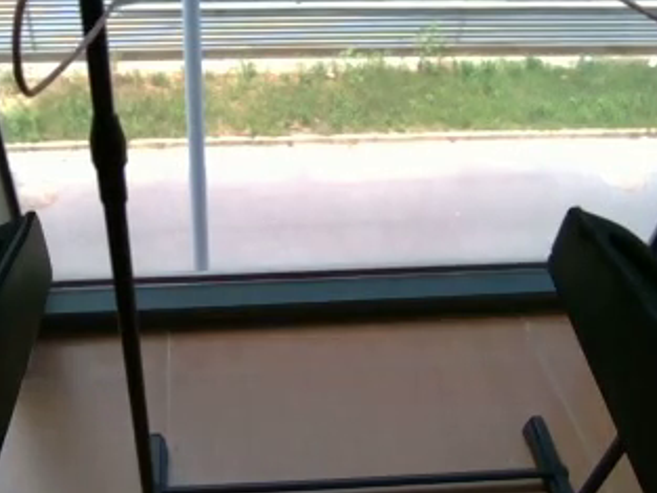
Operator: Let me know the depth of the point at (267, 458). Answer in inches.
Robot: 51.2 inches.
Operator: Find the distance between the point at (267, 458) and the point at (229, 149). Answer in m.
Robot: 0.625 meters.
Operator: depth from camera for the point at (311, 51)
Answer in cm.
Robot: 128.6 centimeters.
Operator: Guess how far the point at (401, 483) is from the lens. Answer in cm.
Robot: 127.4 centimeters.
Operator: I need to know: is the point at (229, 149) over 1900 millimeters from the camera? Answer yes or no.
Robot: No.
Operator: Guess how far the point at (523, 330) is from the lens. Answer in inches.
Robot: 63.3 inches.
